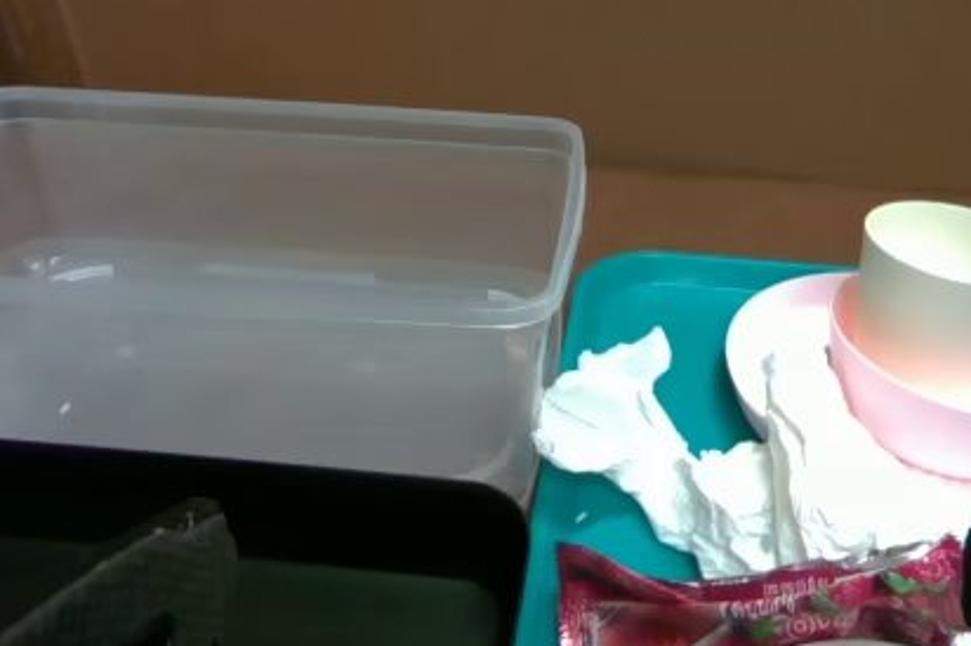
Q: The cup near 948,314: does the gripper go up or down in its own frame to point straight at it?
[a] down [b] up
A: [a] down
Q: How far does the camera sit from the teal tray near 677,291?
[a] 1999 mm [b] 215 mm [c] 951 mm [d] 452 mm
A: [d] 452 mm
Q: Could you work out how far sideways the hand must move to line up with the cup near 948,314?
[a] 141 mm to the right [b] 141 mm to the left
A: [a] 141 mm to the right
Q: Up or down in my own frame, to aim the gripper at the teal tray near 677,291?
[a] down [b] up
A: [a] down
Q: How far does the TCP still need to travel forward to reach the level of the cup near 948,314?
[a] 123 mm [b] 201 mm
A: [b] 201 mm
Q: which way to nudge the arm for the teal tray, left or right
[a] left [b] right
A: [b] right
